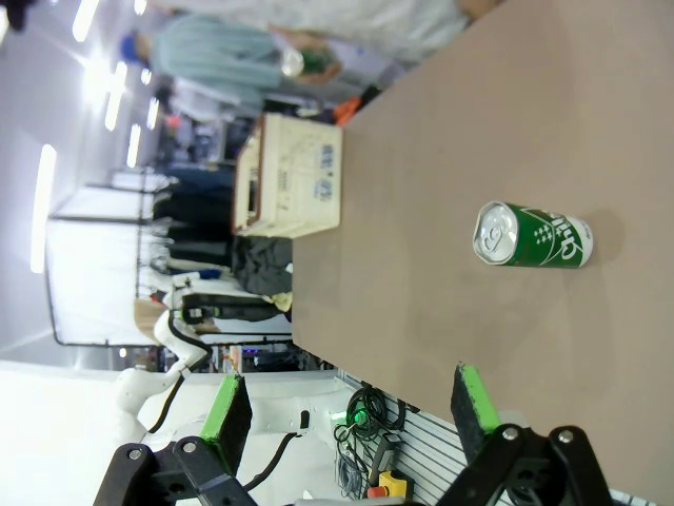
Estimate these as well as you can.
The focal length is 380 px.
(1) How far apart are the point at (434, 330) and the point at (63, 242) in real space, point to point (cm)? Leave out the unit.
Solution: 220.4
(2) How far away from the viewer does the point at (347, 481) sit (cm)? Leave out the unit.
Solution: 105.9
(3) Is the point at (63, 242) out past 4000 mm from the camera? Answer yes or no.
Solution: No
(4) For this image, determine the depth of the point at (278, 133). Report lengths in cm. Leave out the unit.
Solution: 83.9
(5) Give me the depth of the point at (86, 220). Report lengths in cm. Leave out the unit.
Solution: 194.1
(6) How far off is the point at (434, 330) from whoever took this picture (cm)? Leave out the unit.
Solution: 57.6
